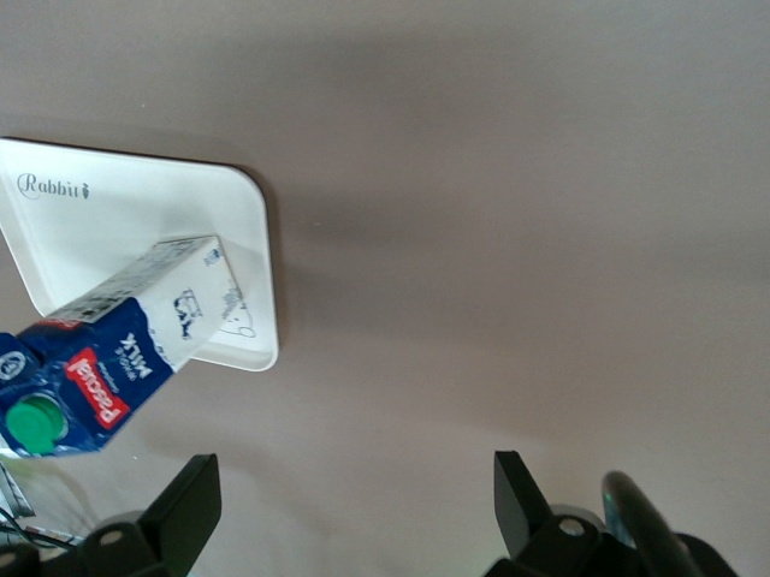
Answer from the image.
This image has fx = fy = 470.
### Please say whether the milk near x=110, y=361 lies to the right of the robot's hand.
no

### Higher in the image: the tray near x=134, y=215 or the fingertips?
the tray near x=134, y=215

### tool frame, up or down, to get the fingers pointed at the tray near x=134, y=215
up

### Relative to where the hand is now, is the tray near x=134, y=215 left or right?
left

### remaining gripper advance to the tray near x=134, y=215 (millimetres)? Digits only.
287

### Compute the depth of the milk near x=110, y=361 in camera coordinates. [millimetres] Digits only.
317

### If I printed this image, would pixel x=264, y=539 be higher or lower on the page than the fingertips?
lower

